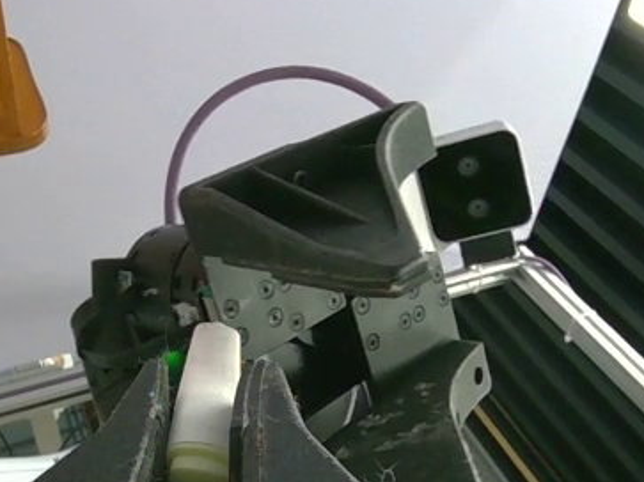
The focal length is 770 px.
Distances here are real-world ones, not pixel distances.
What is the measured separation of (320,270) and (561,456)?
4.168 metres

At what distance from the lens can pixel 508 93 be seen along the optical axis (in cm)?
89.3

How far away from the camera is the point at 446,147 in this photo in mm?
320

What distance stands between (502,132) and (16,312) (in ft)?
2.058

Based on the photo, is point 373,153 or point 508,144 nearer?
point 373,153

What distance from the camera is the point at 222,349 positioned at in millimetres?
145

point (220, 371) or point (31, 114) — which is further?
point (31, 114)

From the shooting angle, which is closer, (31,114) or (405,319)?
(405,319)

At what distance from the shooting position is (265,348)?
252 mm

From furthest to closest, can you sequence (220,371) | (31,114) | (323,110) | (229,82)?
(323,110)
(229,82)
(31,114)
(220,371)

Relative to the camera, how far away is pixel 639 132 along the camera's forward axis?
331.0 cm

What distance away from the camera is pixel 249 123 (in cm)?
76.2

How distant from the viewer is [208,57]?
2.272 ft

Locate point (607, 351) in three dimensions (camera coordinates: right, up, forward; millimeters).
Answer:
(366, -144, 1024)

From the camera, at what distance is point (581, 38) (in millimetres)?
886

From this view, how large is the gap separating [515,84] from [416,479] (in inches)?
28.86

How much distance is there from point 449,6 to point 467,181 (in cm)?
49.9

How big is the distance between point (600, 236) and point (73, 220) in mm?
3174

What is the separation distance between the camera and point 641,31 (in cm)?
322.3

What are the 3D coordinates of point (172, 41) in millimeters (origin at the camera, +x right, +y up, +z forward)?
(-130, 172, 667)

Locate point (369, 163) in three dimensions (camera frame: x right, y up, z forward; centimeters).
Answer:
(1.4, 2.4, 24.8)

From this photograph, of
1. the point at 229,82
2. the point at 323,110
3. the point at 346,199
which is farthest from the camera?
the point at 323,110

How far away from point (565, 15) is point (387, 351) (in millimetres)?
672
